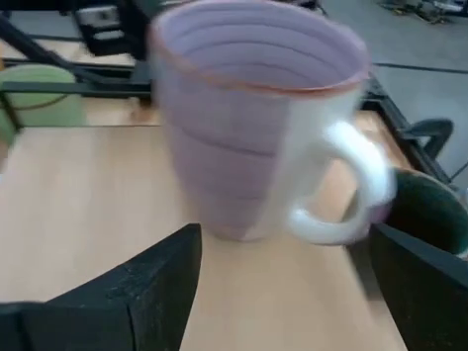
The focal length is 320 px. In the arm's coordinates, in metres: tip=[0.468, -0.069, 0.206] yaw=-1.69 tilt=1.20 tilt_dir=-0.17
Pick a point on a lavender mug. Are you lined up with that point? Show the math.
Lavender mug: at (259, 68)
Where the gripper would land, going straight down: (263, 321)
Offset right in the image ≈ -0.014 m
Offset up in the image ≈ 0.097 m
Image right, in the arm's axes = (cos(yaw), sin(yaw)) = (cos(-1.69), sin(-1.69)) = (-0.119, -0.993)
Image up, in the arm's axes = (-sin(yaw), cos(yaw)) = (0.993, -0.119)
Move = offset right × image right + offset up × image up = -0.014 × (-0.119, -0.993) + 0.097 × (0.993, -0.119) = (0.098, 0.002) m
Target = tip + move = (0.468, -0.069) + (0.098, 0.002) = (0.566, -0.067) m
Distance to move = √(0.098² + 0.002²) = 0.098 m
Lined up (within 0.02 m)? 0.098 ≥ 0.02, so no
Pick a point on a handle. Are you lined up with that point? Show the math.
Handle: at (347, 146)
Where the gripper would land, going straight down: (263, 321)
Offset right in the image ≈ 0.017 m
Offset up in the image ≈ 0.024 m
Image right, in the arm's axes = (cos(yaw), sin(yaw)) = (cos(-1.69), sin(-1.69)) = (-0.119, -0.993)
Image up, in the arm's axes = (-sin(yaw), cos(yaw)) = (0.993, -0.119)
Move = offset right × image right + offset up × image up = 0.017 × (-0.119, -0.993) + 0.024 × (0.993, -0.119) = (0.022, -0.020) m
Target = tip + move = (0.468, -0.069) + (0.022, -0.020) = (0.490, -0.089) m
Distance to move = √(0.022² + (-0.020)²) = 0.030 m
Lined up (within 0.02 m)? 0.030 ≥ 0.02, so no
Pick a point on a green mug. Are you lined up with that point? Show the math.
Green mug: at (45, 109)
Where the gripper would land, going straight down: (263, 321)
Offset right in the image ≈ -0.209 m
Offset up in the image ≈ 0.207 m
Image right, in the arm's axes = (cos(yaw), sin(yaw)) = (cos(-1.69), sin(-1.69)) = (-0.119, -0.993)
Image up, in the arm's axes = (-sin(yaw), cos(yaw)) = (0.993, -0.119)
Move = offset right × image right + offset up × image up = -0.209 × (-0.119, -0.993) + 0.207 × (0.993, -0.119) = (0.230, 0.183) m
Target = tip + move = (0.468, -0.069) + (0.230, 0.183) = (0.698, 0.114) m
Distance to move = √(0.230² + 0.183²) = 0.294 m
Lined up (within 0.02 m)? 0.294 ≥ 0.02, so no
